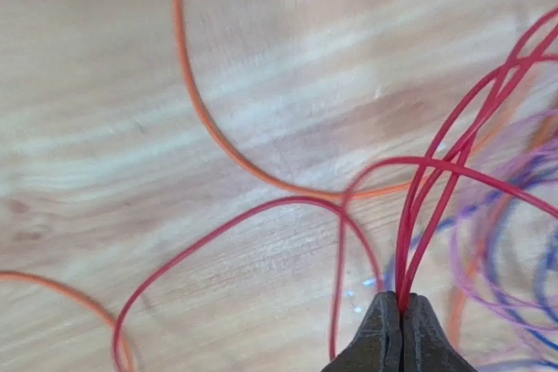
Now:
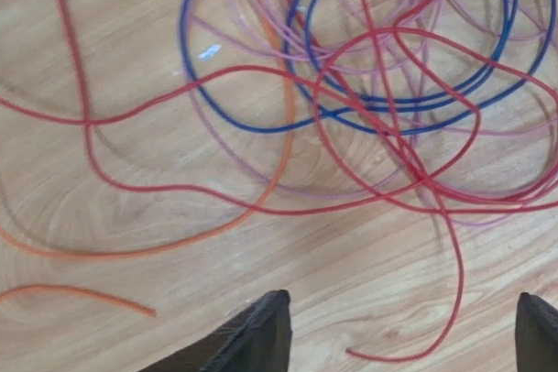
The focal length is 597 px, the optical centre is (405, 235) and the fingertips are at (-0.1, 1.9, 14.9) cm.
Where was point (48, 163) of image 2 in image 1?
[196, 359]
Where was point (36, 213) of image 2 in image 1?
out of view
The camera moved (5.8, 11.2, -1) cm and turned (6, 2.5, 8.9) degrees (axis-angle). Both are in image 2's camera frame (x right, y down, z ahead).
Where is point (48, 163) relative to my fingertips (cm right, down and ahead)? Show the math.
Same point in image 1: (196, 359)
Lens distortion: small
With the camera's turn undone = (196, 359) rotated by (-6, -2.5, -8.9) degrees = (187, 463)
Shift in y = 463 - 163 = 300 px
Pixels from centre = 463 - 235 = 228 px
Depth = (focal length × move down - pixels from centre × move ahead) / shift = (597 × 11.2 - 228 × (-1)) / 300 = (6686.4 - (-228)) / 300 = 6914.4 / 300 = 23.0 cm
Right of the camera ≈ -13.9 cm
Down from the camera ≈ -2.8 cm
Offset = (right, down, depth) - fingertips = (-13.9, -2.8, 23.0) - (-0.1, 1.9, 14.9) = (-13.8, -4.7, 8.1) cm
Between the fingers? no
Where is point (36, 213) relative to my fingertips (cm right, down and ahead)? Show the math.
Same point in image 1: out of view, so can't triangulate
Depth ≈ 23.1 cm
Right of the camera ≈ -14.5 cm
Down from the camera ≈ -0.9 cm
Offset = (right, down, depth) - fingertips = (-14.5, -0.9, 23.1) - (-0.1, 1.9, 14.9) = (-14.4, -2.8, 8.2) cm
Between the fingers? no
